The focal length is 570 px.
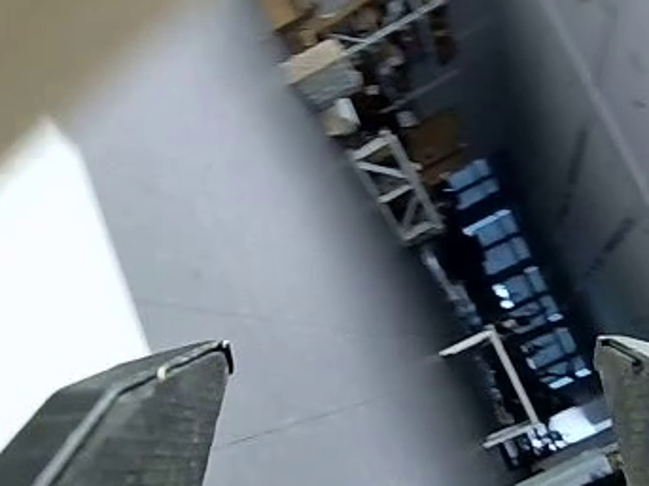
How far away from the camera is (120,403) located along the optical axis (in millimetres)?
69

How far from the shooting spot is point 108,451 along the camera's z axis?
65 millimetres

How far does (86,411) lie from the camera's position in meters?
0.066

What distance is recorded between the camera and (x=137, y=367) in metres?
0.080

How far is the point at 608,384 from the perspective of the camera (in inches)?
3.67

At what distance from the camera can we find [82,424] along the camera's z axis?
64 mm

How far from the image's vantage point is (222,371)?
10.0 cm
